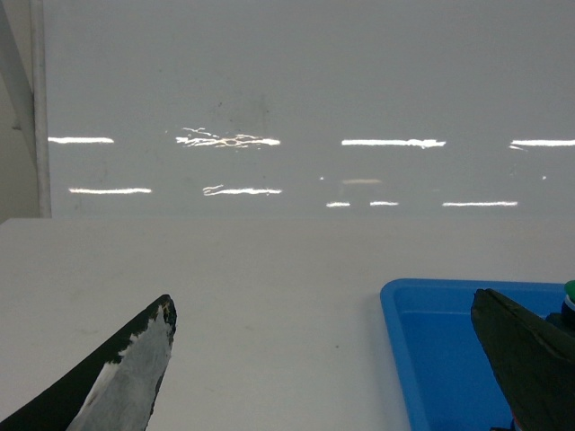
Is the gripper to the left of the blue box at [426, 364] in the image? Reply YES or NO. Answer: YES
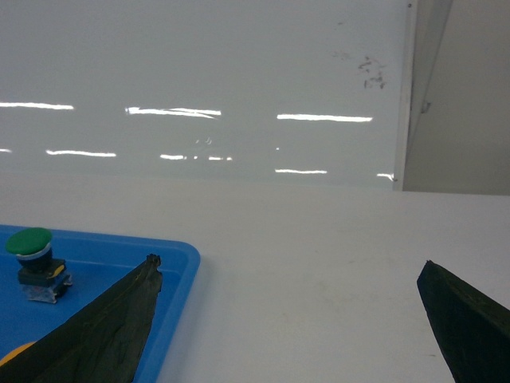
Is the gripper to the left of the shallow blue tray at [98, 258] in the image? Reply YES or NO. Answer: NO
